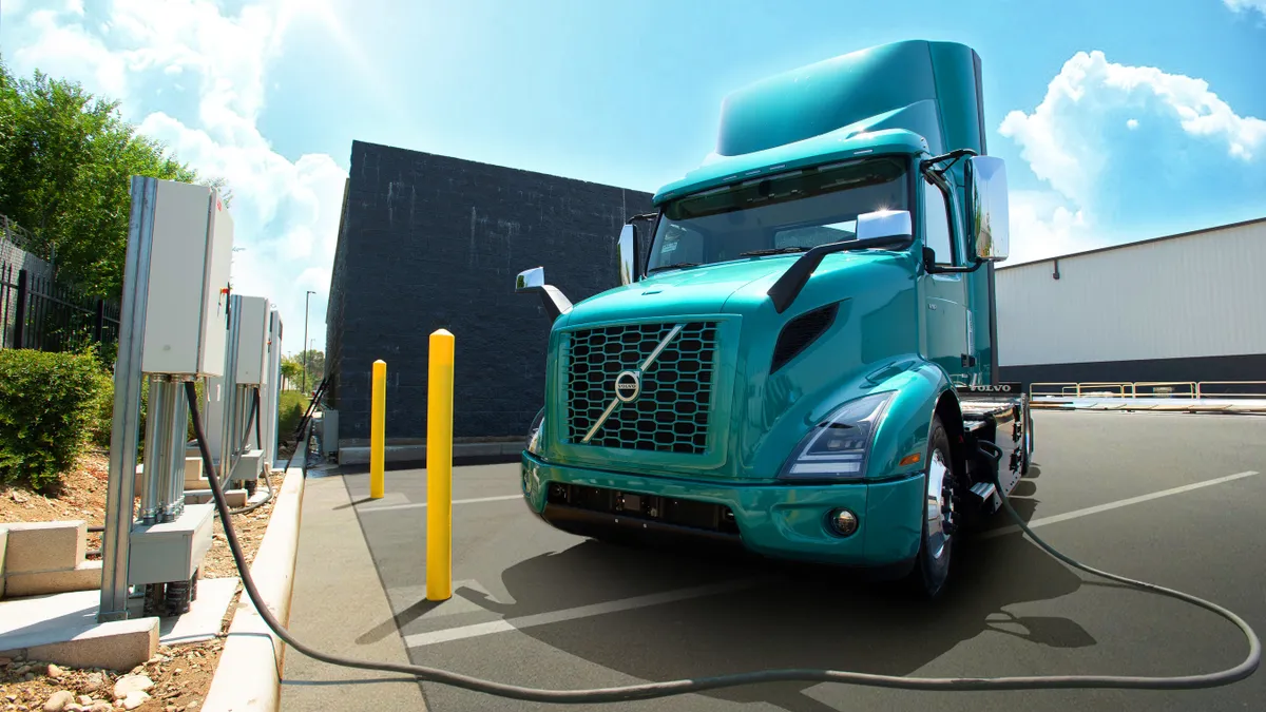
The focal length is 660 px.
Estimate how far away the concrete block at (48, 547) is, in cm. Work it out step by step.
Endpoints: (6, 549), (86, 545)
Actual size ≈ 39.0 cm
Size in pixels = √((86 - 6)² + (549 - 545)²) = 80 px
Depth = focal length × actual size / size in pixels = 660 × 39.0 / 80 = 321.8 cm
